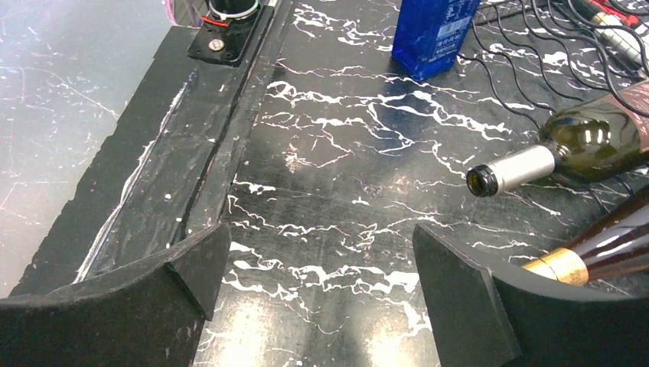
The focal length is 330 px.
Input: Fingertips to the dark green wine bottle at pixel (591, 144), what's the distance? Use mm. No need to be exact.
Output: 270 mm
Input: Relative to my fingertips, how far to the side is the blue bottle at pixel (433, 24)? Use mm. No need to be exact.
Output: 118 mm right
Input: What's the forward offset of the blue bottle at pixel (433, 24) from the fingertips along the tool axis? Use mm. No need to be exact.
Output: 266 mm
